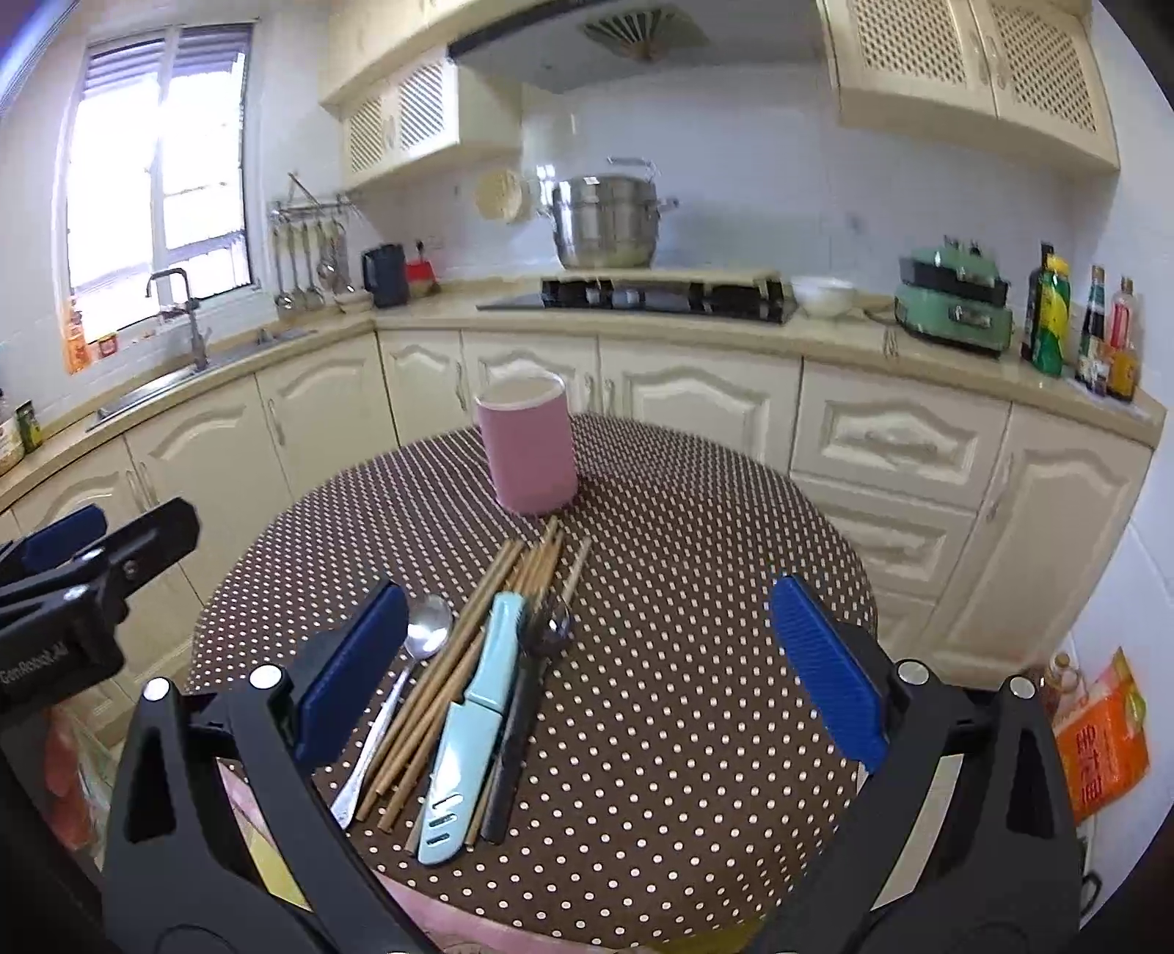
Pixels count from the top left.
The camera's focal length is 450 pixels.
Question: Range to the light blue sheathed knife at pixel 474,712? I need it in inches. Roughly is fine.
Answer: 8 inches

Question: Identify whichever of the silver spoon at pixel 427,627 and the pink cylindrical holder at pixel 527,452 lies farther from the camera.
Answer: The pink cylindrical holder

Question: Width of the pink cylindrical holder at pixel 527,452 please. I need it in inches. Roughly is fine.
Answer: 3 inches

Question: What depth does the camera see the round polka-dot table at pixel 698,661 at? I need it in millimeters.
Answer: 253 millimeters

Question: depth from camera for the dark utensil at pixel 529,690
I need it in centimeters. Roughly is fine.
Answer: 23 centimeters

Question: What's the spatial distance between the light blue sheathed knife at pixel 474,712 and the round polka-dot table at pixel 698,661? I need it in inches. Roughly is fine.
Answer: 5 inches

